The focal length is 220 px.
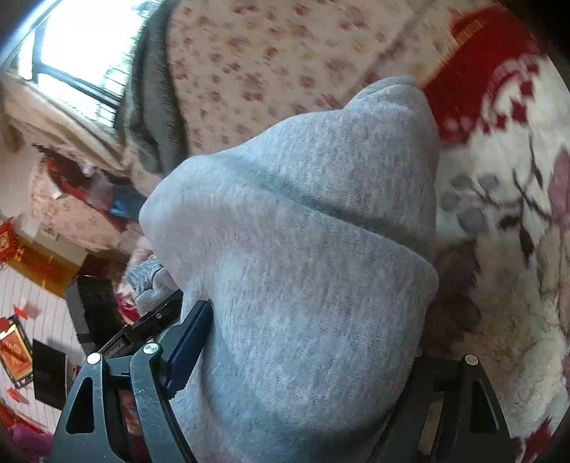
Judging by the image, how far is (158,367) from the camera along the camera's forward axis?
6.5 cm

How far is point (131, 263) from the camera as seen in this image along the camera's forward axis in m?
0.832

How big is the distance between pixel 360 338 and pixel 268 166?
73mm

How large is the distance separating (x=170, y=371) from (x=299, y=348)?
0.164ft

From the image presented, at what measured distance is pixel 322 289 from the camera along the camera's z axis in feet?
0.221

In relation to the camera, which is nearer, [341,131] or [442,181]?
[341,131]

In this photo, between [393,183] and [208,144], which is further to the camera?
[208,144]

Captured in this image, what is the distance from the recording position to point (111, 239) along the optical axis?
4.564 feet

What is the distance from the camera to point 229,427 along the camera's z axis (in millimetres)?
68

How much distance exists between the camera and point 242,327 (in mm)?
81

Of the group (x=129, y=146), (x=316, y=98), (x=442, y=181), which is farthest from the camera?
(x=129, y=146)

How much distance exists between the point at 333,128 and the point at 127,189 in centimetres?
138.8

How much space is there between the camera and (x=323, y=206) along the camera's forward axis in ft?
0.238

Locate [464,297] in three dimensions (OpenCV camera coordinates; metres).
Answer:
(0.131, 0.038, 0.113)

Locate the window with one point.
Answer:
(82, 46)

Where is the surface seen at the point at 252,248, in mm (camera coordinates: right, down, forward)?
(-11, 2, 83)

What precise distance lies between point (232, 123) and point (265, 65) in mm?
161

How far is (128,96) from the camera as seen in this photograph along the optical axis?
445 mm
